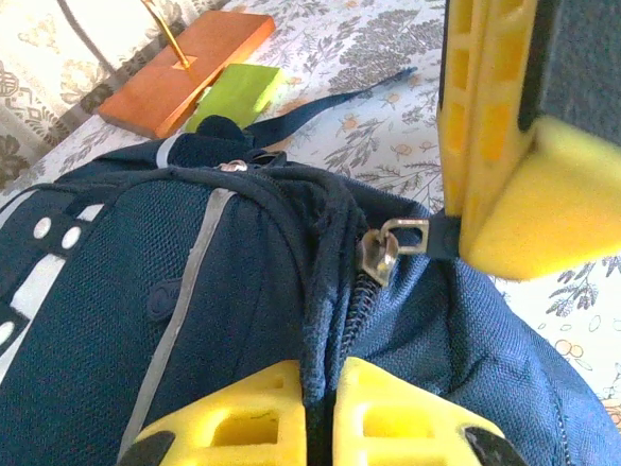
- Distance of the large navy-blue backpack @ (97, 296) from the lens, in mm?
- Around 155 mm.
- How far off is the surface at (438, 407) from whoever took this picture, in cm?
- Around 6.9 cm.
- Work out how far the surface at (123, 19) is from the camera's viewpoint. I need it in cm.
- Around 53.4 cm.
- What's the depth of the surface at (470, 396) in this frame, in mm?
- Around 100 mm.
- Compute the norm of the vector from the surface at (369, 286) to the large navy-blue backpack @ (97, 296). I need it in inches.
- Around 4.4 in.
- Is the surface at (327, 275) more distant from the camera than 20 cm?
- No.
